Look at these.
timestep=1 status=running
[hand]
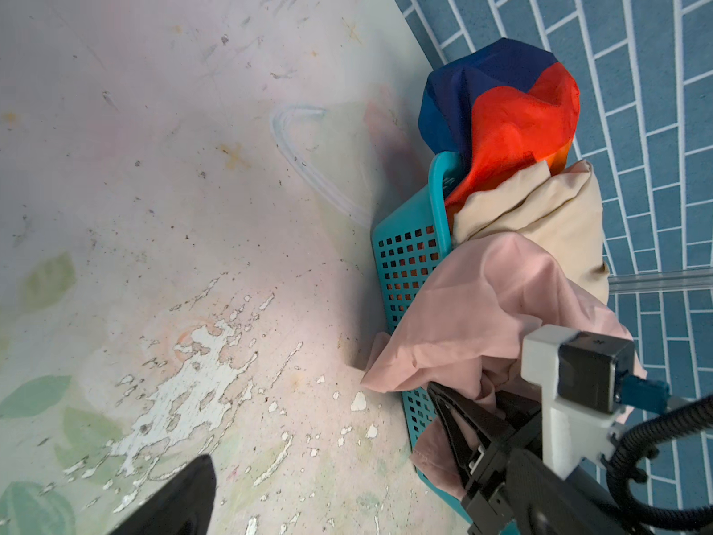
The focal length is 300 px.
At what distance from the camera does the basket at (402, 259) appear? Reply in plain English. Looks like 11.4 inches.
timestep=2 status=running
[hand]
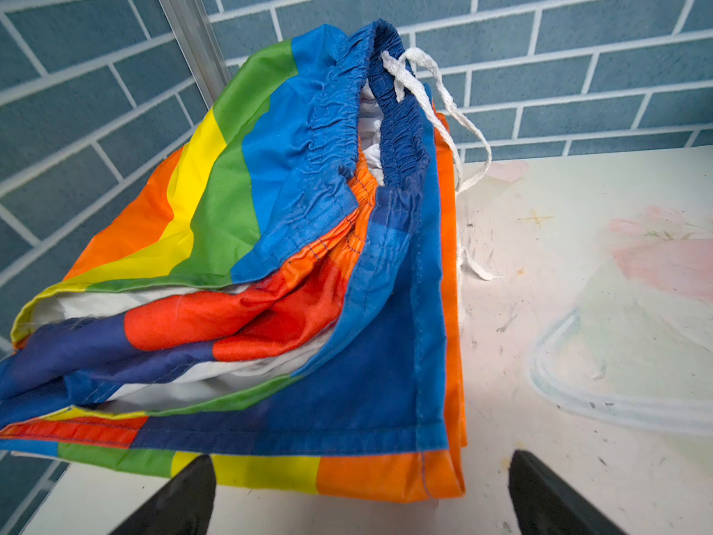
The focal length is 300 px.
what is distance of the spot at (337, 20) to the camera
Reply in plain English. Somewhere near 13.9 inches.
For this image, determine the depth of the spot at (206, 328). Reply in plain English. Roughly 4.8 inches from the viewpoint.
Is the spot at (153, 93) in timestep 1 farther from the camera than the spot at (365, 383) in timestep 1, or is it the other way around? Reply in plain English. The spot at (365, 383) in timestep 1 lies farther out.
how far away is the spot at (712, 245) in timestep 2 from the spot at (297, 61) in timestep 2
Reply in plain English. roughly 13.6 inches
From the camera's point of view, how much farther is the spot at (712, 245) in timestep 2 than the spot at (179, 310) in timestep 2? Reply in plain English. The spot at (712, 245) in timestep 2 is farther by 4.7 inches.
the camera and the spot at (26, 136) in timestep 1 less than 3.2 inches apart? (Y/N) N
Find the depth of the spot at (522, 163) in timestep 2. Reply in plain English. Estimated at 14.4 inches.
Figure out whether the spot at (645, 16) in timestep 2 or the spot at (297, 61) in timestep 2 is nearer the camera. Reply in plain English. The spot at (297, 61) in timestep 2 is in front.
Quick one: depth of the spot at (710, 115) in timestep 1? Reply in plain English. It's roughly 17.2 inches from the lens.
